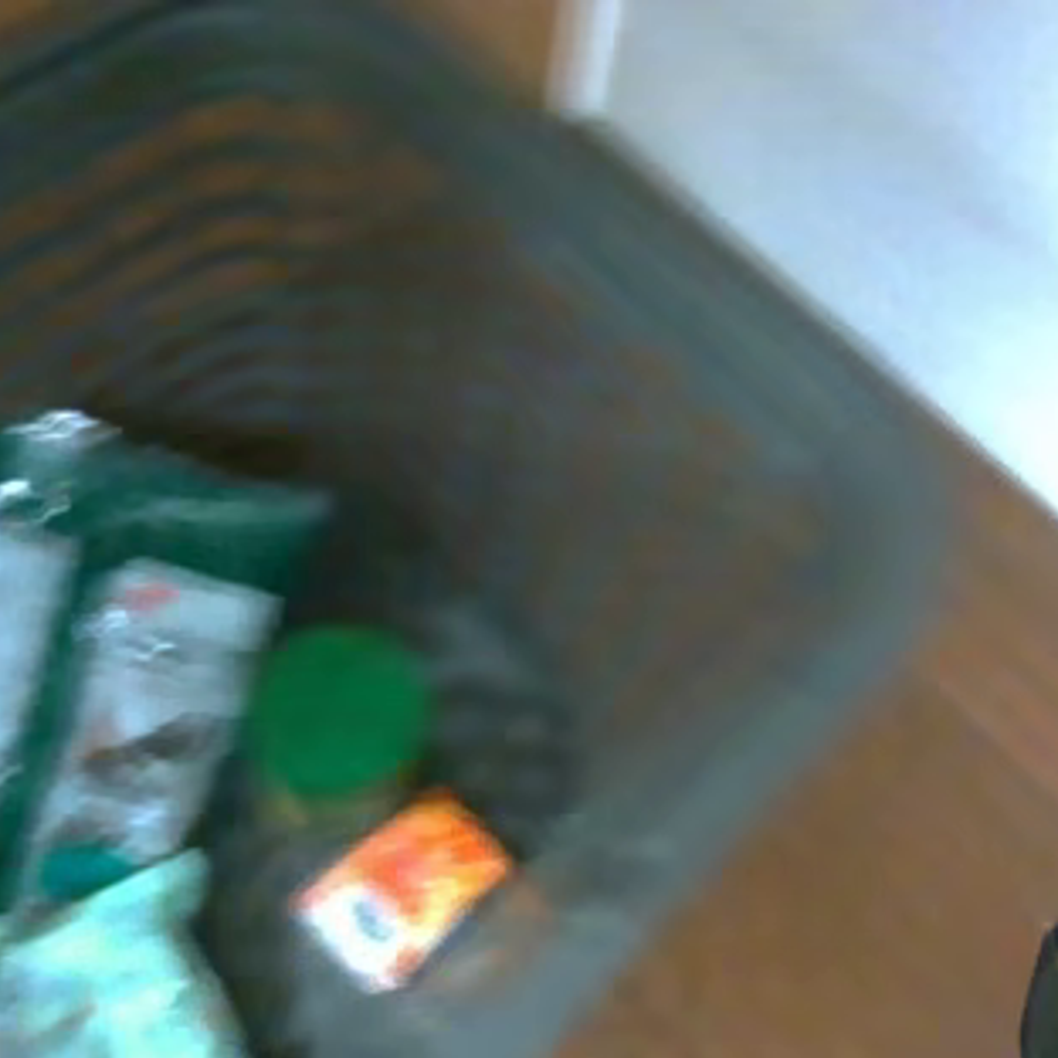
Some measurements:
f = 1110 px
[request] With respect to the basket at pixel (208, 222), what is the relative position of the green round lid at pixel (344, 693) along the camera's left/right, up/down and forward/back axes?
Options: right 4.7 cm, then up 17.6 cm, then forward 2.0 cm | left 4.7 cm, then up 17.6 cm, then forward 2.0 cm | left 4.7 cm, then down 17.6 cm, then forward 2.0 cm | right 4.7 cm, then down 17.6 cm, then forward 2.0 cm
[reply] right 4.7 cm, then down 17.6 cm, then forward 2.0 cm
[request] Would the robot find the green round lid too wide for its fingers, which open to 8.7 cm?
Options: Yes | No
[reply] No
